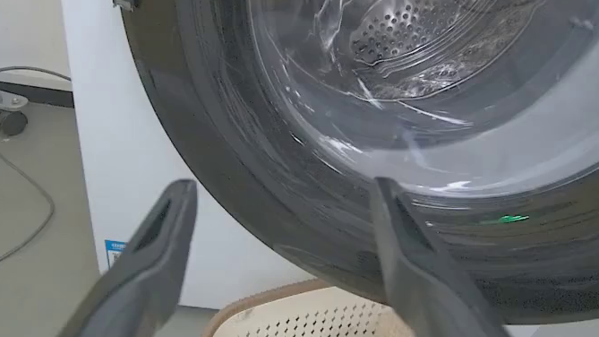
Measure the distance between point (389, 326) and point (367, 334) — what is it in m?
0.04

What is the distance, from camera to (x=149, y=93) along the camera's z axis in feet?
1.27

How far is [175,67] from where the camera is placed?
37.3 centimetres

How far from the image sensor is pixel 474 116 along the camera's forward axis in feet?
1.49

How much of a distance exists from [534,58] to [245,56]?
0.28 m

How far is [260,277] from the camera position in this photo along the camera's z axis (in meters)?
0.57

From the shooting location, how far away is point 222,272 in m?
0.57

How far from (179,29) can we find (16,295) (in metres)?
0.51

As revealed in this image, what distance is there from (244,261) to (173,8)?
321mm

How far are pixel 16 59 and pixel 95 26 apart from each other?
77.3 centimetres

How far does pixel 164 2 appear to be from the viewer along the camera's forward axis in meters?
0.34

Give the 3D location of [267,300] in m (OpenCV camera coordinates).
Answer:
(-0.036, 0.150, 0.498)

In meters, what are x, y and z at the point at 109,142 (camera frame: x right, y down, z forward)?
(-0.197, -0.026, 0.455)

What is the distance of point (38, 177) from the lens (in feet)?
2.75

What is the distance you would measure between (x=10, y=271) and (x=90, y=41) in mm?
461

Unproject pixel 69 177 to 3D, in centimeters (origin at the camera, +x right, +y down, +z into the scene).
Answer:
(-45.1, 1.7, 85.4)

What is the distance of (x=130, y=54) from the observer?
395 mm

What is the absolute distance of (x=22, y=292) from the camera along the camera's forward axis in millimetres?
633
